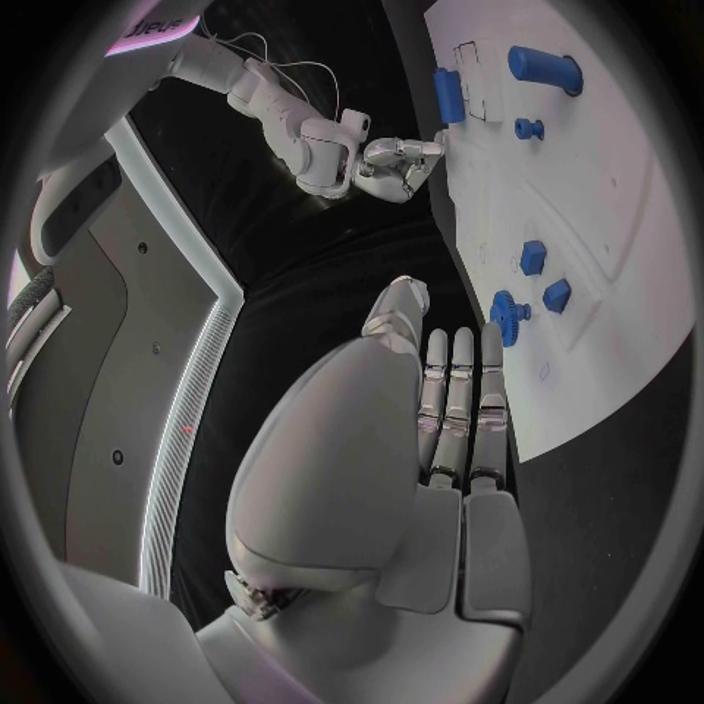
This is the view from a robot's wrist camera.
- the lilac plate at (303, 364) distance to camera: not visible
